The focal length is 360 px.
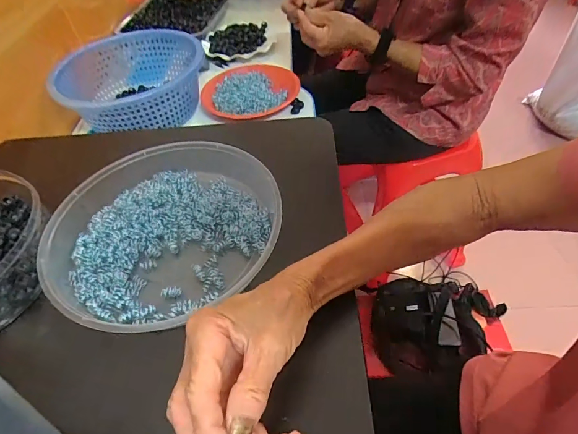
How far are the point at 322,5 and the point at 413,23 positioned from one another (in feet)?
0.589

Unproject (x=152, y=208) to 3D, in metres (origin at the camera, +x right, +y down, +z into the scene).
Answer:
(-0.153, -0.010, 0.403)

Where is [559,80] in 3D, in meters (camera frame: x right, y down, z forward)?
(1.031, -0.520, 1.397)

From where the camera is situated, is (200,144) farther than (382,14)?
No

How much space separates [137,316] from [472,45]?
2.076 ft

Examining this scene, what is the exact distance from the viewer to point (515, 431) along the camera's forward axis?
33.8 cm

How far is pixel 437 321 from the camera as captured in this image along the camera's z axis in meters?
0.830

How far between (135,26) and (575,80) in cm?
151.1

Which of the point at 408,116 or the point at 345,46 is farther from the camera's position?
the point at 345,46

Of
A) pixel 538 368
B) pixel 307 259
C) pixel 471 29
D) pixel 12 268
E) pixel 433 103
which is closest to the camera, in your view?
pixel 307 259

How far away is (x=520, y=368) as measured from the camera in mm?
422

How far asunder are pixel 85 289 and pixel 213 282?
123mm

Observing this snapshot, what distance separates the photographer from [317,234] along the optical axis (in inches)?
33.75

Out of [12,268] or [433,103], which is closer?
[12,268]

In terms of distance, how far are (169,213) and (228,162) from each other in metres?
0.090

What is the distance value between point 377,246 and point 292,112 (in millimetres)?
463

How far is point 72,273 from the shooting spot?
1.159 feet

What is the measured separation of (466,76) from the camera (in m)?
0.645

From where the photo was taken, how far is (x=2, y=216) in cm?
40.8

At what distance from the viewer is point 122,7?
137.4cm

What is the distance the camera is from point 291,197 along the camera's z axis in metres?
0.779

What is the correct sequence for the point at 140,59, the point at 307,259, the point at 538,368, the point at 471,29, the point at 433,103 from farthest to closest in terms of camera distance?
the point at 140,59 → the point at 433,103 → the point at 471,29 → the point at 538,368 → the point at 307,259

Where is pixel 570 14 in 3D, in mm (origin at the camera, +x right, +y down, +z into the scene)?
(1316, -944, 1723)
